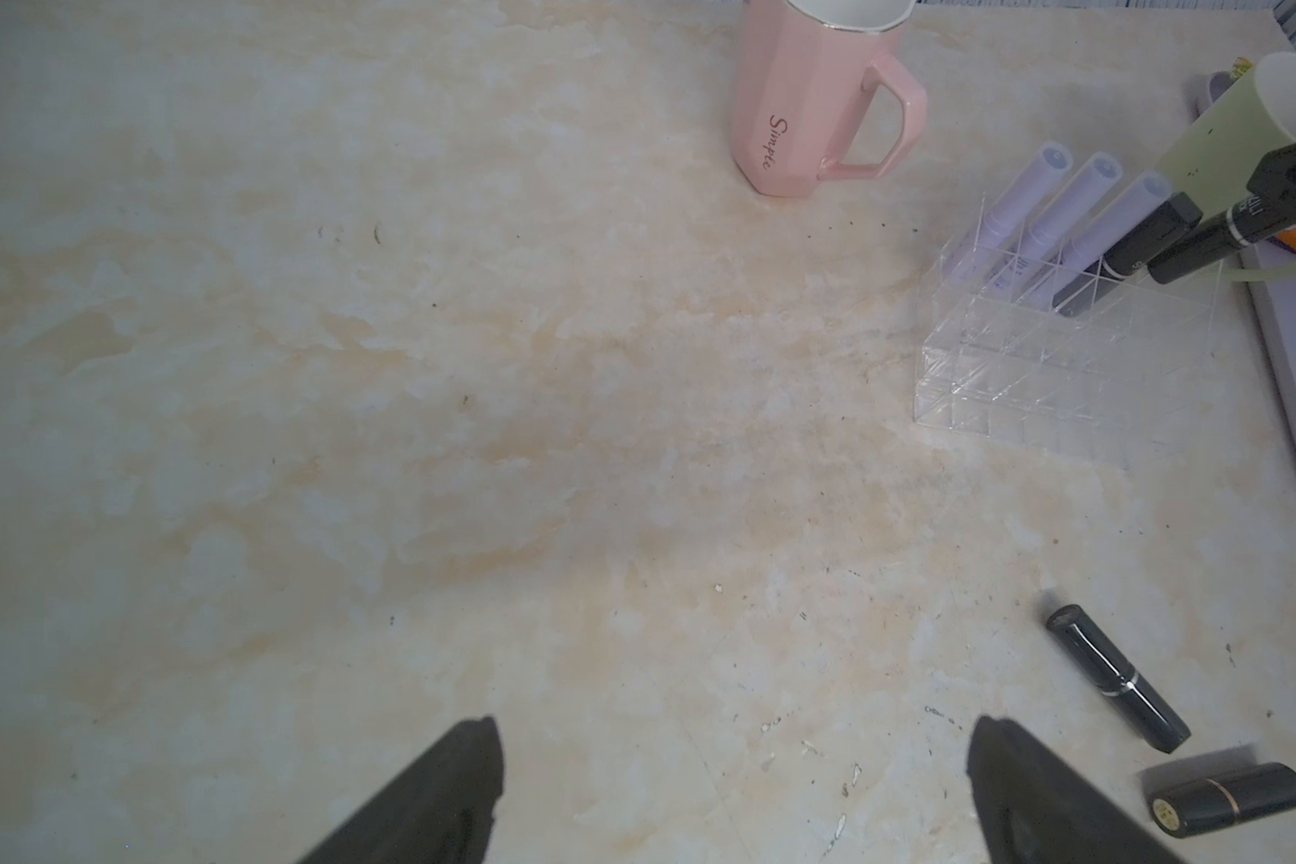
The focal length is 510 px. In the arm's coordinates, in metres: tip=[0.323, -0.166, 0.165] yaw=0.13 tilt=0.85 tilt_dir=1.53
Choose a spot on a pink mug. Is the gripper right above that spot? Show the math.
Pink mug: pixel (796, 20)
Going straight down, the gripper lands at: (659, 685)
Offset right in the image: about 0.045 m
Offset up in the image: about 0.266 m
Image right, in the arm's axes = (cos(yaw), sin(yaw)) = (cos(0.13), sin(0.13)) = (0.992, 0.130)
Image up, in the arm's axes = (-sin(yaw), cos(yaw)) = (-0.130, 0.992)
Move = offset right * image right + offset up * image up = 0.045 * (0.992, 0.130) + 0.266 * (-0.130, 0.992) = (0.010, 0.270) m
Target = tip + move = (0.323, -0.166) + (0.010, 0.270) = (0.333, 0.104) m
Length of the move = sqrt(0.010^2 + 0.270^2) = 0.270 m
Lined up (within 0.02 m)? 0.270 >= 0.02, so no
